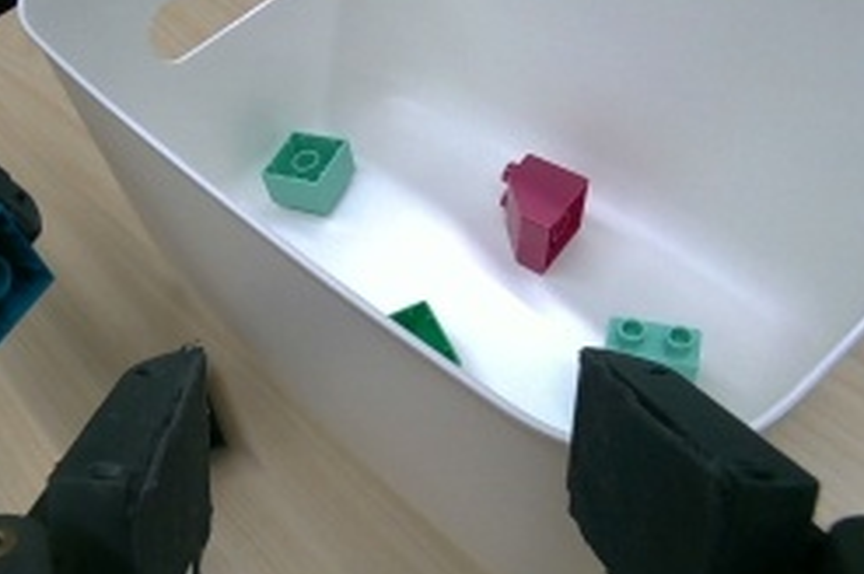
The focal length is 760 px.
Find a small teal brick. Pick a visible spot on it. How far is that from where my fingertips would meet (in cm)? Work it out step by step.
Where the fingertips would meet: pixel (384, 397), depth: about 11.2 cm
Small teal brick: pixel (313, 169), depth: about 35.7 cm
Ahead = object depth - fingertip depth = 35.7 - 11.2 = 24.5 cm
Right of the fingertips: about -1.4 cm
Down from the fingertips: about -9.2 cm
Total distance = sqrt(ahead^2 + right^2 + down^2) = sqrt(24.5^2 + (-1.4)^2 + (-9.2)^2) = 26.2 cm
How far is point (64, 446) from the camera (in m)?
0.326
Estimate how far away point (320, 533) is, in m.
0.289
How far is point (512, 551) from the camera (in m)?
0.212
